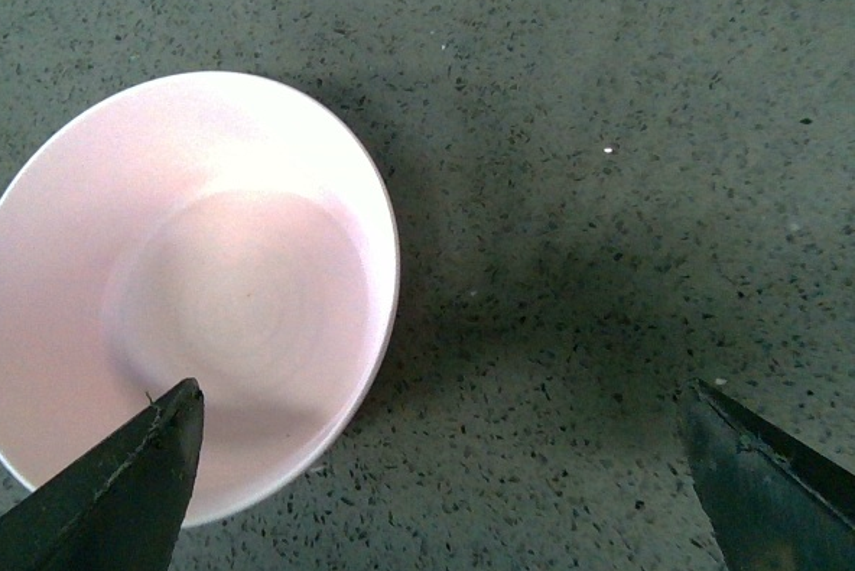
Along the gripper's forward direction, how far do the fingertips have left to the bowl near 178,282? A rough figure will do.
Approx. 0.08 meters
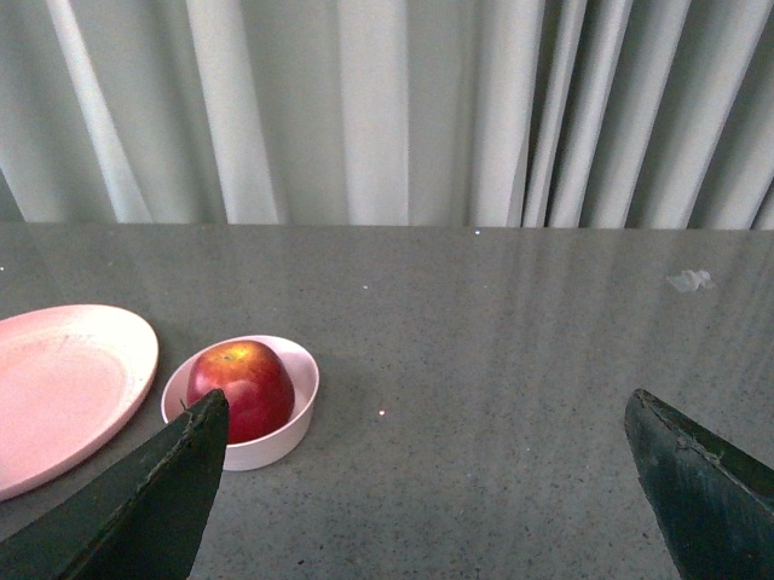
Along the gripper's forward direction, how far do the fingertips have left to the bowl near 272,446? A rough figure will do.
Approx. 0.17 meters
